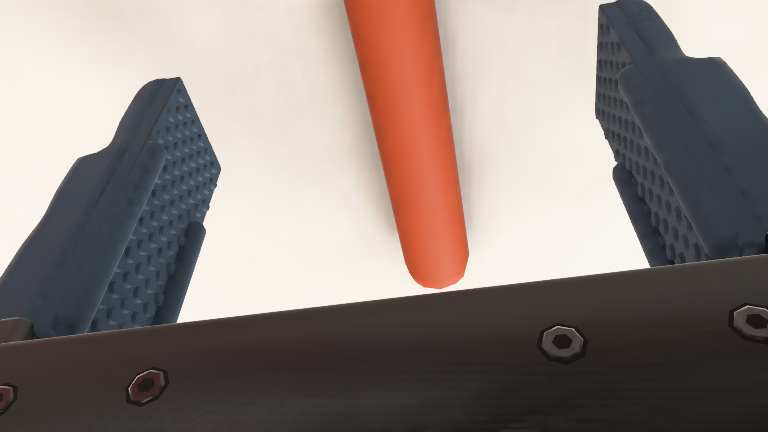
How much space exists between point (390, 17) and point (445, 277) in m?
0.090

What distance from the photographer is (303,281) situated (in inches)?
9.39

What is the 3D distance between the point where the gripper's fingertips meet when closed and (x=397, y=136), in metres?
0.020

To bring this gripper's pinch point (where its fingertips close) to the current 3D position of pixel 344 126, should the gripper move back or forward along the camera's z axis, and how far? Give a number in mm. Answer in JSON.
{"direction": "forward", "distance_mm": 42}

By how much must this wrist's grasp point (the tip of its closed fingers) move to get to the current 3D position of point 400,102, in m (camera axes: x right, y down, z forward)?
(0.003, 0.000, 0.011)

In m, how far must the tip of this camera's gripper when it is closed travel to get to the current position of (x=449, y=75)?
0.036

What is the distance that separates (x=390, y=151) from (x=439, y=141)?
0.045 feet

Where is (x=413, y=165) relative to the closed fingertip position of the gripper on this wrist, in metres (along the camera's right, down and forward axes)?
(0.006, 0.015, 0.024)

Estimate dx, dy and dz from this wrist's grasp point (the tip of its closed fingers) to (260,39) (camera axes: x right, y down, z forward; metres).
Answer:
(-0.036, -0.019, 0.023)

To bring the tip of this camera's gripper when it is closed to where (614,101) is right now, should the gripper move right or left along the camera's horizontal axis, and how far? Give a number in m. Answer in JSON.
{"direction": "right", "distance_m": 0.046}

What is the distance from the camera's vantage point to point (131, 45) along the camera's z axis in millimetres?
175

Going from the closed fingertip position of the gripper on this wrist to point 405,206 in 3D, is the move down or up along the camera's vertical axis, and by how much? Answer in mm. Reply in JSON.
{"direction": "down", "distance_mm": 26}

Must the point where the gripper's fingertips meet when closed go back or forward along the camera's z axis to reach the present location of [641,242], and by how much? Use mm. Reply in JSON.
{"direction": "back", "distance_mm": 35}

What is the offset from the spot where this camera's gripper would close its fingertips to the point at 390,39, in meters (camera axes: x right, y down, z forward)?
(0.000, -0.013, -0.001)

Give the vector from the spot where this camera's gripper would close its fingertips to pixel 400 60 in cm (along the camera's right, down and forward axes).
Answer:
(0.2, -0.9, 0.3)

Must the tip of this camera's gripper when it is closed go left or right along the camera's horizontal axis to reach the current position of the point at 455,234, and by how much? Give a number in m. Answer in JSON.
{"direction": "right", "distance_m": 0.021}

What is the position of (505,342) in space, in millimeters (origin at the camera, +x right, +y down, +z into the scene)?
(12, 13, 63)

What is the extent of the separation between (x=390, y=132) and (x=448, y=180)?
25mm

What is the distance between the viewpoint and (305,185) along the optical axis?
20.8 cm

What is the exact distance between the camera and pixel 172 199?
0.135 m
